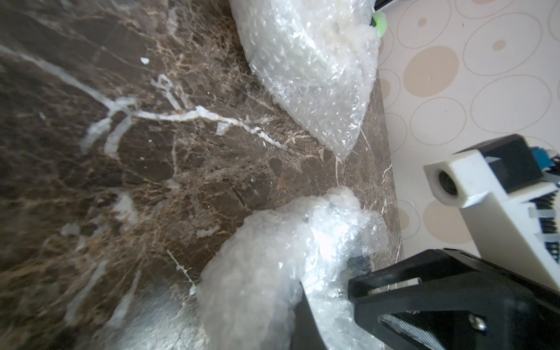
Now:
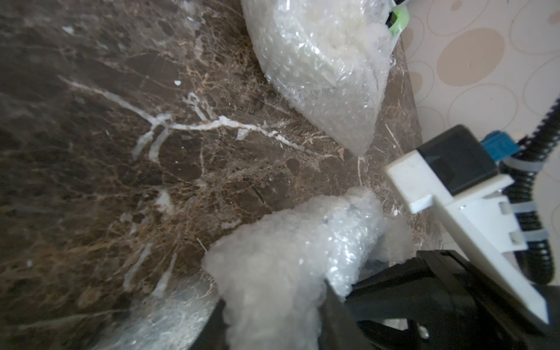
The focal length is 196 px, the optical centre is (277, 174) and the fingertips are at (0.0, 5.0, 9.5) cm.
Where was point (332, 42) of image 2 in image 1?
[326, 37]
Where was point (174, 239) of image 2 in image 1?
[138, 253]
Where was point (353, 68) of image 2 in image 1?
[344, 68]
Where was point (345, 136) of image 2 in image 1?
[330, 137]
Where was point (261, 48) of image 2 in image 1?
[250, 32]
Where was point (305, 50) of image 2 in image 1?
[300, 41]
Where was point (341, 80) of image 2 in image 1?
[332, 78]
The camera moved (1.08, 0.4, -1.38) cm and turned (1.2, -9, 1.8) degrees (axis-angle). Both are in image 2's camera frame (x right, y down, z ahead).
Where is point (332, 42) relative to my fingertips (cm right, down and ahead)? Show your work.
In image 1: (326, 37)
Lens distortion: small
With the camera's turn undone = (326, 37) rotated by (-1.2, 9, -1.8) degrees = (355, 34)
Parallax in x = 355 - 332 = 23 px
Pixels from centre = 355 - 277 = 78 px
Depth = (focal length · move right - pixels from centre · move ahead) / parallax = (196 · 1.08 - 78 · (-1.38)) / 23 = (211.68 - (-107.64)) / 23 = 319.32 / 23 = 13.9 cm
Right of the camera ≈ 3.9 cm
Down from the camera ≈ -8.8 cm
Offset = (right, down, depth) - fingertips = (3.9, -8.8, 13.9) - (0.0, 5.0, 9.5) = (3.9, -13.8, 4.4) cm
If I closed now, would that point be between the fingertips? no
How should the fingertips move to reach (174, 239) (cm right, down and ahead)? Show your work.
In image 1: (138, 253)
Lens distortion: small
With the camera's turn undone = (138, 253) rotated by (-1.2, 9, -1.8) degrees = (181, 254)
Parallax in y = 254 - 239 = 15 px
Pixels from centre = 254 - 174 = 80 px
Depth = (focal length · move down - pixels from centre · move ahead) / parallax = (196 · 0.4 - 80 · (-1.38)) / 15 = (78.4 - (-110.4)) / 15 = 188.8 / 15 = 12.6 cm
Right of the camera ≈ -6.6 cm
Down from the camera ≈ 3.8 cm
Offset = (right, down, depth) - fingertips = (-6.6, 3.8, 12.6) - (0.0, 5.0, 9.5) = (-6.6, -1.2, 3.1) cm
If I closed now, would that point be between the fingertips? no
